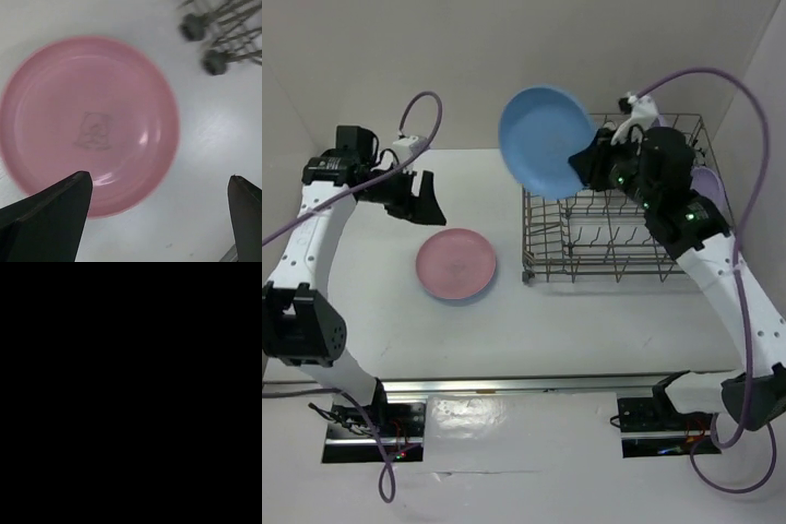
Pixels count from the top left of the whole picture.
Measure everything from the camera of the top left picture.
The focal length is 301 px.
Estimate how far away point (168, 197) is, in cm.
40.6
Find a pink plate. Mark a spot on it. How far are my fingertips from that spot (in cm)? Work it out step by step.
Where the fingertips would meet: pixel (157, 180), depth ≈ 14.9 cm
Pink plate: pixel (87, 123), depth ≈ 34.1 cm
Ahead = object depth − fingertip depth = 34.1 − 14.9 = 19.2 cm
Right of the fingertips ≈ -8.7 cm
Down from the fingertips ≈ -4.4 cm
Distance = √(ahead² + right² + down²) = √(19.2² + (-8.7)² + (-4.4)²) = 21.5 cm
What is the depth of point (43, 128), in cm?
31.9
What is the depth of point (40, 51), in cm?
30.2
